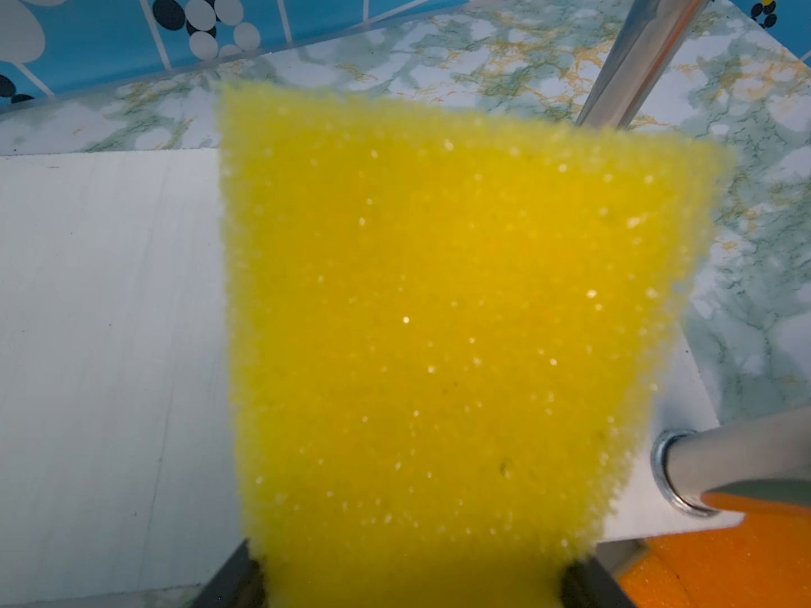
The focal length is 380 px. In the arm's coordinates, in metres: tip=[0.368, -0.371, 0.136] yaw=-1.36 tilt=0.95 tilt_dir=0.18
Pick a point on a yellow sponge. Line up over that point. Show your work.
Yellow sponge: at (459, 257)
Where the gripper would land: (395, 514)
Offset right in the picture ≈ 0.005 m
Offset up in the picture ≈ 0.032 m
Picture right, in the arm's axes = (cos(yaw), sin(yaw)) = (cos(-1.36), sin(-1.36)) = (0.209, -0.978)
Picture up, in the arm's axes = (-sin(yaw), cos(yaw)) = (0.978, 0.209)
Move = offset right × picture right + offset up × picture up = 0.005 × (0.209, -0.978) + 0.032 × (0.978, 0.209) = (0.032, 0.002) m
New position = tip + move = (0.368, -0.371) + (0.032, 0.002) = (0.400, -0.369) m
Distance to move = √(0.032² + 0.002²) = 0.032 m
Lined up already (within 0.02 m)? 0.032 ≥ 0.02, so no
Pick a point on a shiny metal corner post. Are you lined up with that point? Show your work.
Shiny metal corner post: at (635, 65)
Where the gripper would land: (395, 514)
Offset right in the picture ≈ 0.102 m
Offset up in the picture ≈ 0.164 m
Picture right, in the arm's axes = (cos(yaw), sin(yaw)) = (cos(-1.36), sin(-1.36)) = (0.209, -0.978)
Picture up, in the arm's axes = (-sin(yaw), cos(yaw)) = (0.978, 0.209)
Move = offset right × picture right + offset up × picture up = 0.102 × (0.209, -0.978) + 0.164 × (0.978, 0.209) = (0.182, -0.065) m
New position = tip + move = (0.368, -0.371) + (0.182, -0.065) = (0.550, -0.436) m
Distance to move = √(0.182² + (-0.065)²) = 0.193 m
Lined up (within 0.02 m)? 0.193 ≥ 0.02, so no
